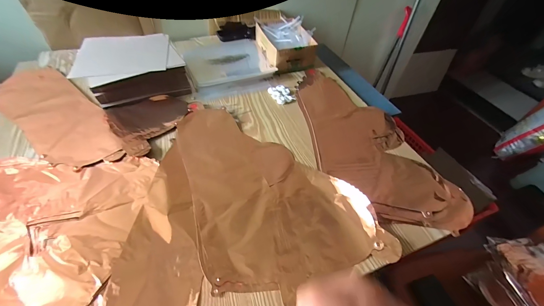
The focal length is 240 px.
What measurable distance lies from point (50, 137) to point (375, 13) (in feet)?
4.572

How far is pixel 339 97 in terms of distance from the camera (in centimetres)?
61.1

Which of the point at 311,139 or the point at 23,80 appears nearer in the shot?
the point at 311,139

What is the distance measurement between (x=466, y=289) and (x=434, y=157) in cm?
42.0

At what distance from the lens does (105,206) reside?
38.0 cm

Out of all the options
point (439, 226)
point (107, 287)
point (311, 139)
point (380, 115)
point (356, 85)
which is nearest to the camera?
point (107, 287)

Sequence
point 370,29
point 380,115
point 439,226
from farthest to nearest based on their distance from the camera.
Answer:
point 370,29
point 380,115
point 439,226

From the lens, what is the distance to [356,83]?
708mm

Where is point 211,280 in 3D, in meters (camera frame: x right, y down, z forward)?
(-0.081, 0.171, 0.317)

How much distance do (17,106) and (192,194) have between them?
48.6 centimetres

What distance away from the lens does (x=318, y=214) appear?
385 millimetres

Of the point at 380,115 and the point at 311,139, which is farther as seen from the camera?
the point at 380,115

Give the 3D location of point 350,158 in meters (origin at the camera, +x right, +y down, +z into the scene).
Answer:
(0.159, 0.011, 0.478)

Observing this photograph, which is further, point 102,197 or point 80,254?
point 102,197

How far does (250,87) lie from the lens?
24.58 inches

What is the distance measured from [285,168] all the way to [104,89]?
0.423 metres

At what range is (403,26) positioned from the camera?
3.551ft

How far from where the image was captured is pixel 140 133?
486 millimetres

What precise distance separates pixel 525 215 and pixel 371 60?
3.568 feet

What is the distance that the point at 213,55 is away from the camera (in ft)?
2.321

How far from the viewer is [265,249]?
34.6cm

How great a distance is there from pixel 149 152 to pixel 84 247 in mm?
181

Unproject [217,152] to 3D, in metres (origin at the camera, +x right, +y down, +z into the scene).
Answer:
(-0.108, -0.001, 0.470)
